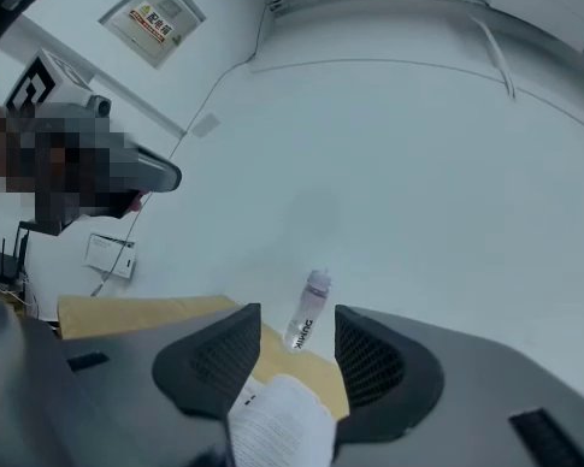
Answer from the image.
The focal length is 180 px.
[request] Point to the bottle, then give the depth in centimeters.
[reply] (308, 309), 57.9 centimetres
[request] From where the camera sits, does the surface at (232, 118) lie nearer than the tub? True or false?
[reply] I can't tell, because I don't see any tub.
